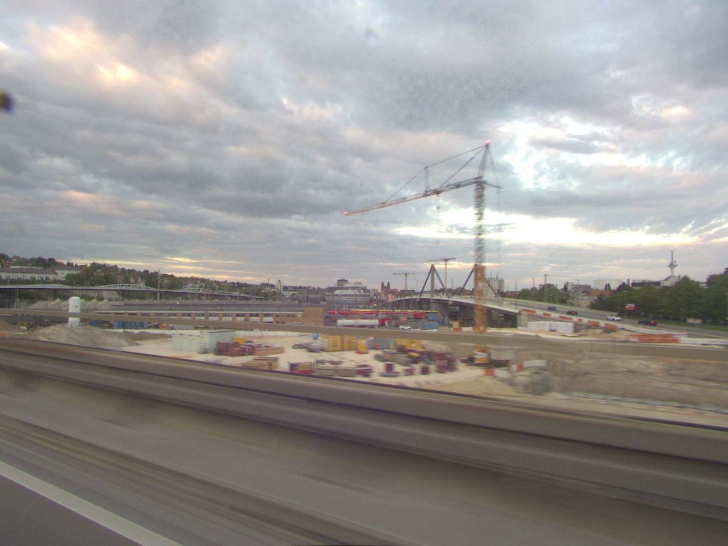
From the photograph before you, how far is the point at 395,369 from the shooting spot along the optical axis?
53.7m

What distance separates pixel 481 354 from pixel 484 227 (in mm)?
20125

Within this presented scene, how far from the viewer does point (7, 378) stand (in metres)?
5.84

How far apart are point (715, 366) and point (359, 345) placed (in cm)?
5279

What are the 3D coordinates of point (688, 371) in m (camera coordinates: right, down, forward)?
(48.80, 14.37, 69.79)

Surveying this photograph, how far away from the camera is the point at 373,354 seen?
66235 mm

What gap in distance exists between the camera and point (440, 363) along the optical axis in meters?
51.4

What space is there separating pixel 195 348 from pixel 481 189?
182ft

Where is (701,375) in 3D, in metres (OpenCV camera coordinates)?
(50.06, 14.60, 68.86)

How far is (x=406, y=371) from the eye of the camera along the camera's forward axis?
50.4m

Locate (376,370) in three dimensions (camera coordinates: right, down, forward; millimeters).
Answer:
(1412, 11209, 53243)

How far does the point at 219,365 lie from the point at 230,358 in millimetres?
8144

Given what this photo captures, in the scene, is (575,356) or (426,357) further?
(575,356)

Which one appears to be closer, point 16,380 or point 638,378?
point 16,380

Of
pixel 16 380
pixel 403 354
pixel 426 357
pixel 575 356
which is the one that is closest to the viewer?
pixel 16 380

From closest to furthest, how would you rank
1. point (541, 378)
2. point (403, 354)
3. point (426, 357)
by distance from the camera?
point (541, 378)
point (426, 357)
point (403, 354)

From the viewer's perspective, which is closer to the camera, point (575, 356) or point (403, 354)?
point (403, 354)

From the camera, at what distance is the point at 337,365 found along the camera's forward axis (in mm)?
55763

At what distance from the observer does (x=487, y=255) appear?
7542 centimetres

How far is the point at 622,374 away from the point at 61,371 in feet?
272

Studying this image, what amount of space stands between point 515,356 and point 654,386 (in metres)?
20.5

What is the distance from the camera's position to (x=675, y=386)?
6822cm

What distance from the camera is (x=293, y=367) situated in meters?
49.3
